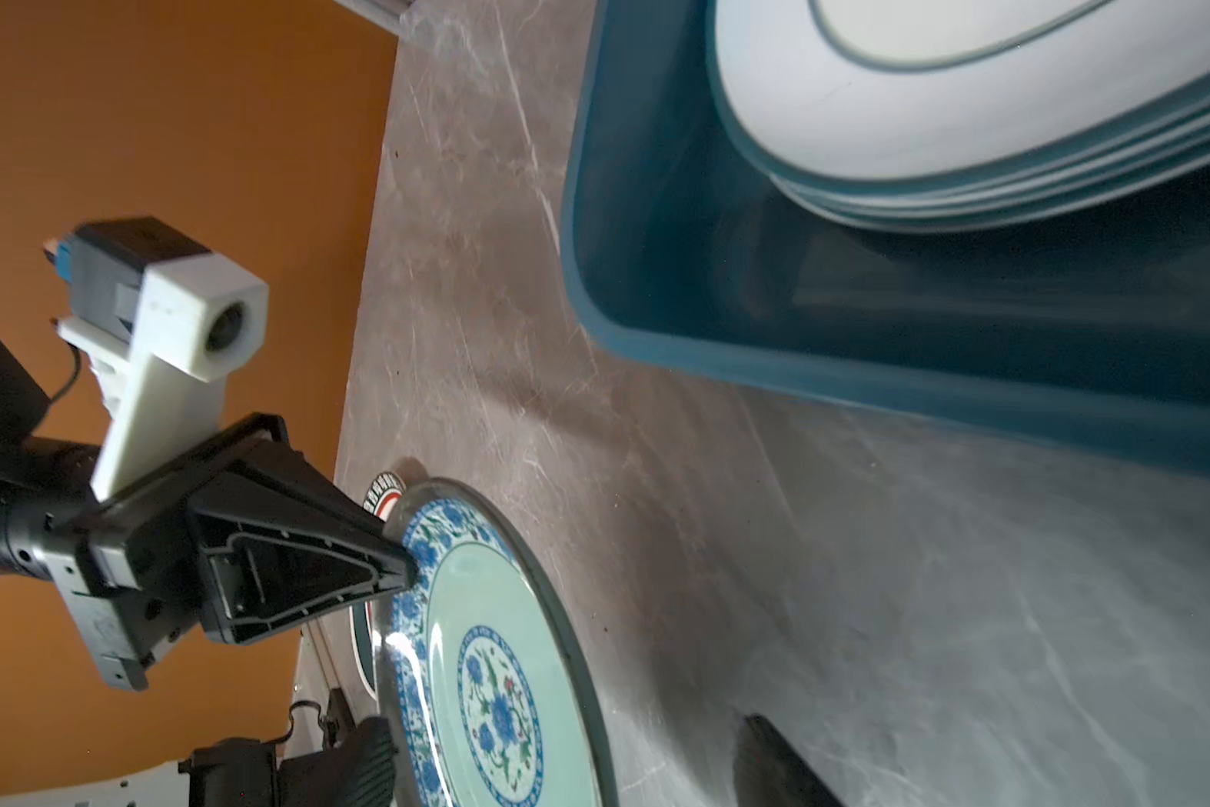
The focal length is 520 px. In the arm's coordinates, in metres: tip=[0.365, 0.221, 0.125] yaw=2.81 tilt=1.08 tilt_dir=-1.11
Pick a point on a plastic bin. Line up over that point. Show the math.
Plastic bin: at (1113, 328)
Spot straight below the gripper: (844, 664)
Error right in the picture ≈ 0.071 m
Error up in the picture ≈ 0.076 m
Picture right, in the arm's axes = (cos(yaw), sin(yaw)) = (cos(2.81), sin(2.81)) = (-0.946, 0.326)
Picture up, in the arm's axes = (-sin(yaw), cos(yaw)) = (-0.326, -0.946)
Move = error right · picture right + error up · picture up = 0.071 · (-0.946, 0.326) + 0.076 · (-0.326, -0.946) = (-0.092, -0.049) m
Goal = tip + move = (0.365, 0.221) + (-0.092, -0.049) = (0.273, 0.172) m
Distance to move = √((-0.092)² + (-0.049)²) = 0.104 m
Already lined up (within 0.02 m)? 0.104 ≥ 0.02, so no
